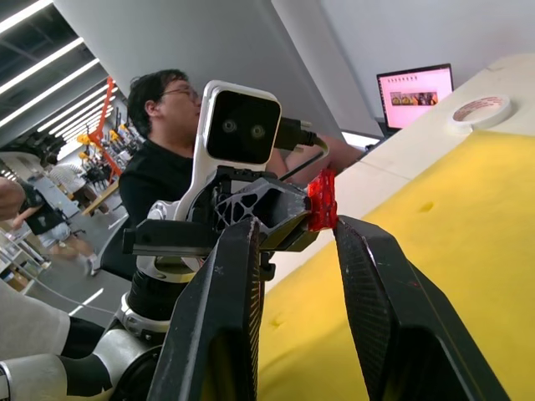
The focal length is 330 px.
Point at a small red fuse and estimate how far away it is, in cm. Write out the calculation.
Position in the image: (323, 217)
Edge pixels: (321, 170), (323, 229)
Span in pixels = √((323 - 321)² + (229 - 170)²) = 59 px
Actual span ≈ 1.8 cm
Depth = focal length · actual span / span in pixels = 330 · 1.8 / 59 = 10.1 cm
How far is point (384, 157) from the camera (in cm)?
67.3
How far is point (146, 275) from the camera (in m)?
0.294
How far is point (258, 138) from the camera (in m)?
0.203
